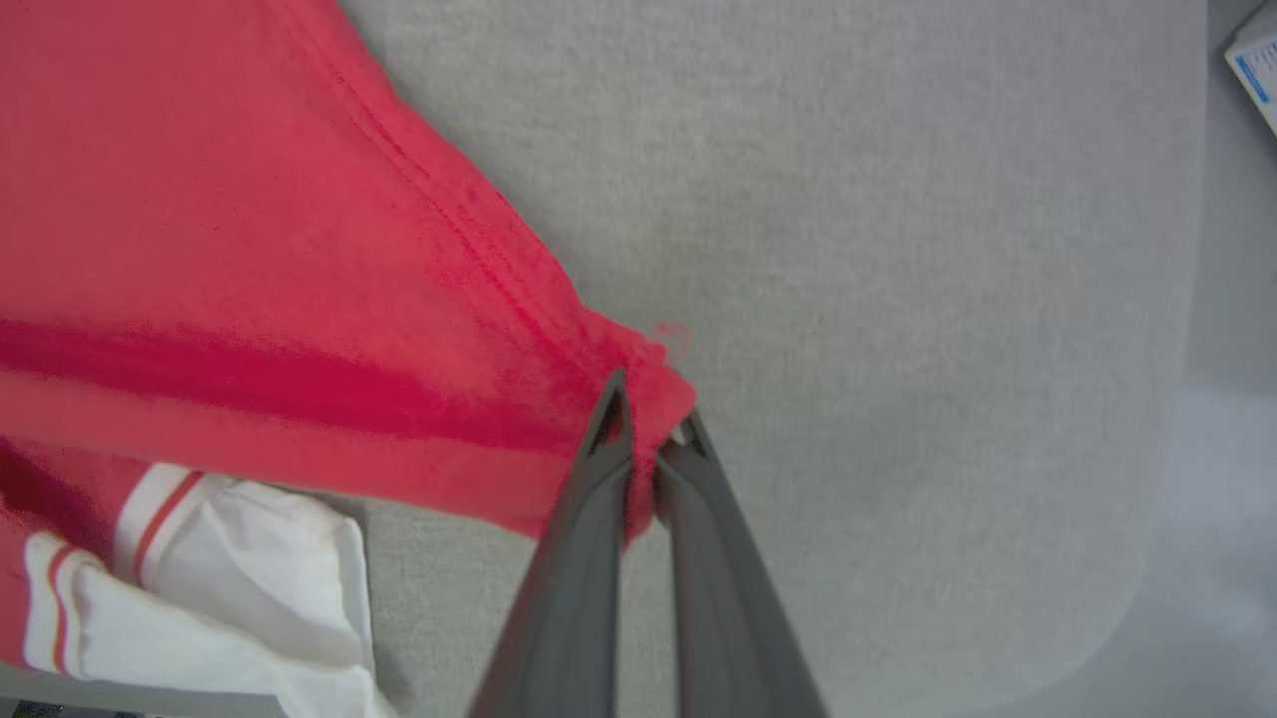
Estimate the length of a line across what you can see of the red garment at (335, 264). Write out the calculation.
Physical size ≈ 13.7 cm
Opposite edges: (293, 484), (374, 62)
Apparent size = √((374 − 293)² + (484 − 62)²) = 430 px
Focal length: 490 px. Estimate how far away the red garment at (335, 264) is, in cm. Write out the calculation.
Distance = focal length × physical size ÷ apparent size = 490 × 13.7 ÷ 430 = 15.6 cm
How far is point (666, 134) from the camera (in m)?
0.158
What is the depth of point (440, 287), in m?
0.158
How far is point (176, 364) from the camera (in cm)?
15.3
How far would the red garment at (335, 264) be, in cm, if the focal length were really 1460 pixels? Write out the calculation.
Distance = focal length × physical size ÷ apparent size = 1460 × 13.7 ÷ 430 = 46.5 cm
